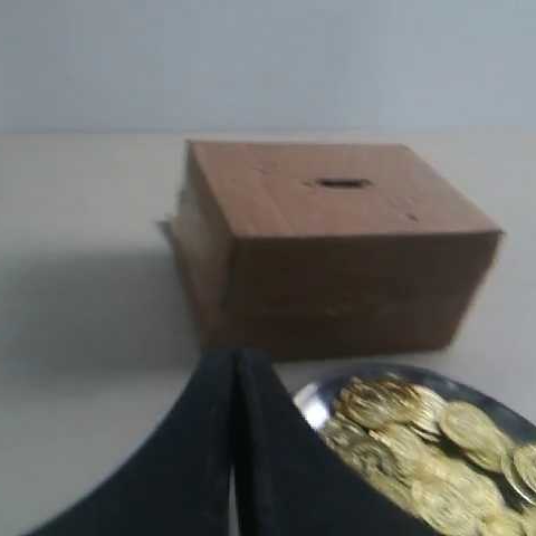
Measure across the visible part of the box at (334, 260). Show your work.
Real size ≈ 16.7 cm
Opposite edges: (333, 355), (337, 145)
Apparent size = √((337 − 333)² + (355 − 145)²) = 210 px
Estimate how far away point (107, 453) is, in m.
0.307
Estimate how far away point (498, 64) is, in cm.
79.1
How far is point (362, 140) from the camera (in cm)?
75.0
